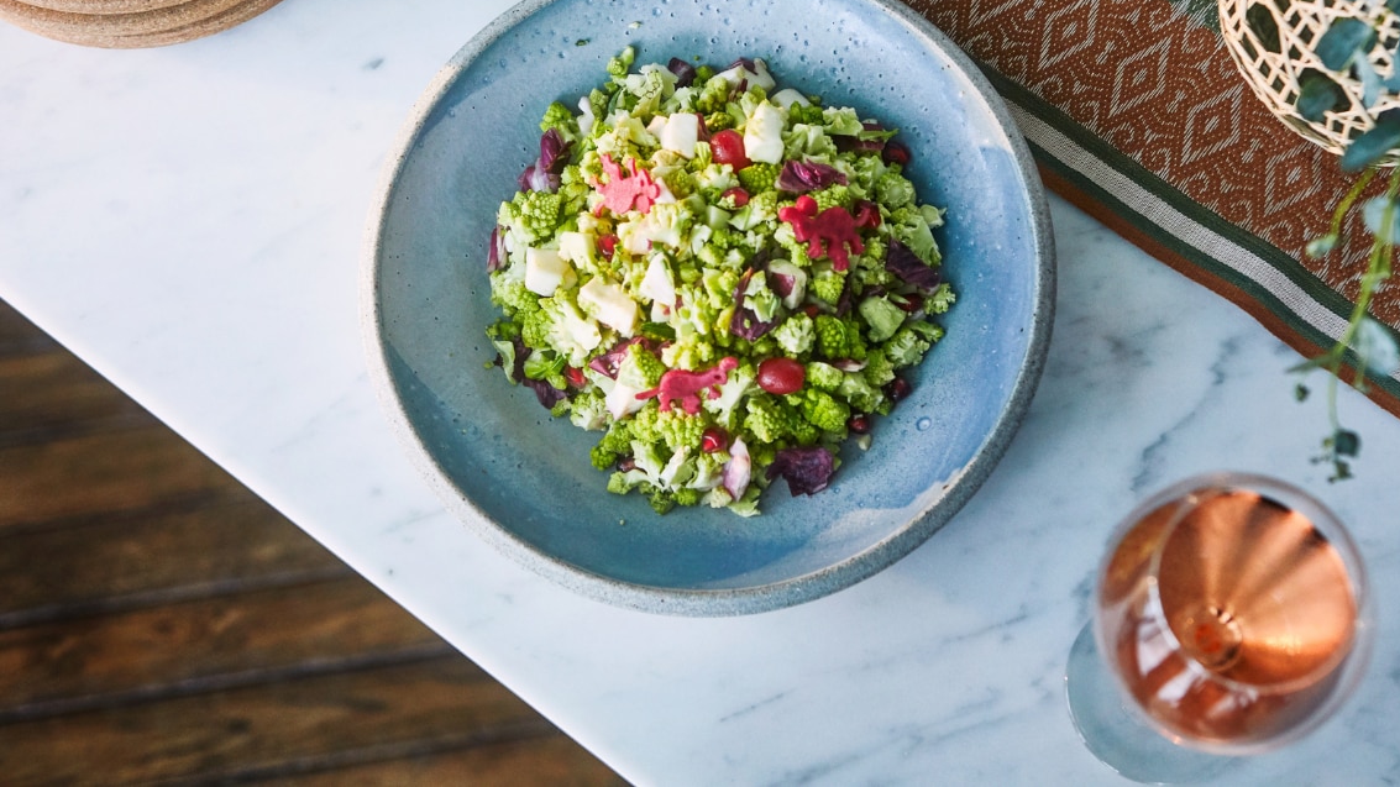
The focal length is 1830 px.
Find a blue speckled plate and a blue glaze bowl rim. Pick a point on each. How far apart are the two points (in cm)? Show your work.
Blue speckled plate: pixel (552, 456), depth ~ 74.6 cm
Blue glaze bowl rim: pixel (739, 593), depth ~ 68.9 cm
Gap across the image ~ 9.2 cm
Depth gap = 74.6 - 68.9 = 5.7 cm
Distance = sqrt(gap across the image**2 + depth gap**2) = sqrt(9.2**2 + 5.7**2) = 10.8 cm
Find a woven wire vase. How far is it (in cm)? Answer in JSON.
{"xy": [1301, 26], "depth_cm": 66.8}
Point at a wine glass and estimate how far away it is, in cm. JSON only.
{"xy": [1220, 628], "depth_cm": 63.8}
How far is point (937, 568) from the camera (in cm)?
77.0
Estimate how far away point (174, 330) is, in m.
0.801
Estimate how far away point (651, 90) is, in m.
0.758
